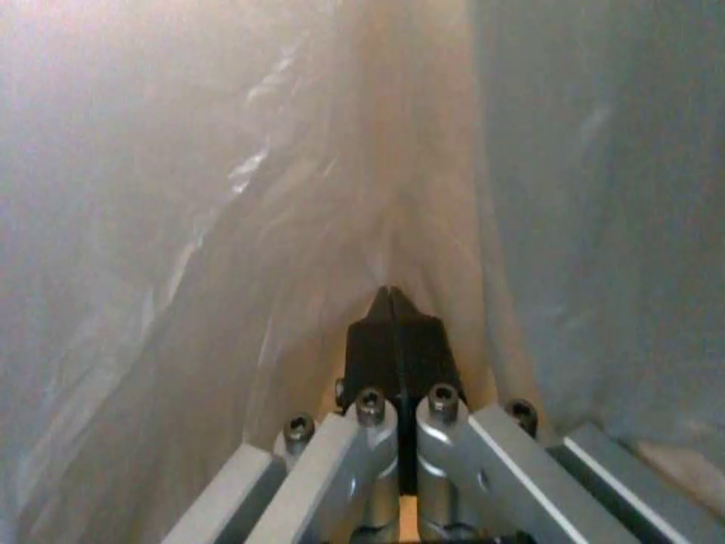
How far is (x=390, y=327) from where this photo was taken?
11.9 centimetres
